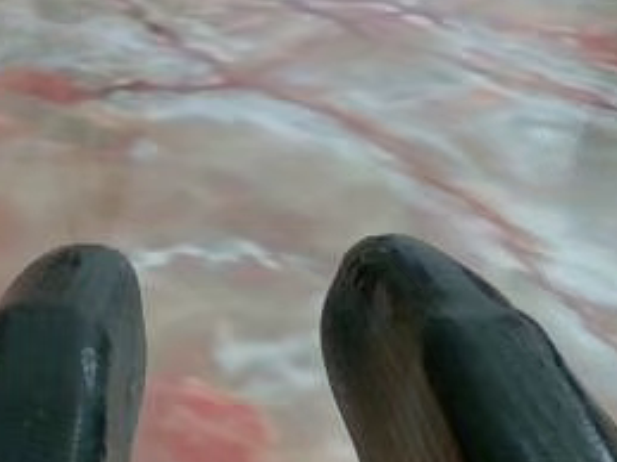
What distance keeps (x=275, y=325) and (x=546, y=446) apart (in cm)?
27.9

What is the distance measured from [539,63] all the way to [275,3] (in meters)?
0.19

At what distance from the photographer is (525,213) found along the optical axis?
46.4 cm

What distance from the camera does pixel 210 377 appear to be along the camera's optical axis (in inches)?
12.30

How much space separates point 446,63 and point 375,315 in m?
0.57

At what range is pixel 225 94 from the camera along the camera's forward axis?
534mm

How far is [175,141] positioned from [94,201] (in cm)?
7.8

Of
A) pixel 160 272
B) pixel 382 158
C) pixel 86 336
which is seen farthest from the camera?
pixel 382 158

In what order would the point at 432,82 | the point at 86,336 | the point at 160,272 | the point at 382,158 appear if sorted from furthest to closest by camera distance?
the point at 432,82, the point at 382,158, the point at 160,272, the point at 86,336

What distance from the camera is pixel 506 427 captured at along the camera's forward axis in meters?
0.07

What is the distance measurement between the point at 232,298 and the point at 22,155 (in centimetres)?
14.0

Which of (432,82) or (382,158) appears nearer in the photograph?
(382,158)

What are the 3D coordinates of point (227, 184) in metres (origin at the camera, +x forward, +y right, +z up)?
(0.436, -0.037, 0.021)

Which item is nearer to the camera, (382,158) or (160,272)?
(160,272)

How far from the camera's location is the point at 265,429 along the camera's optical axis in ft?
0.97

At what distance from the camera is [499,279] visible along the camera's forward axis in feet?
1.32

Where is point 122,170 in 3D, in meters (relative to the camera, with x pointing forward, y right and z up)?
(0.430, -0.085, 0.028)

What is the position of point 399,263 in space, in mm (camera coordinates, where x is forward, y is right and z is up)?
(99, 9, -3)

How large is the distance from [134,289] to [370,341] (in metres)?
0.02

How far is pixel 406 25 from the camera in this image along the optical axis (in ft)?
2.36

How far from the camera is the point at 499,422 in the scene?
0.07 meters

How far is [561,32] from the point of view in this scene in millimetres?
773
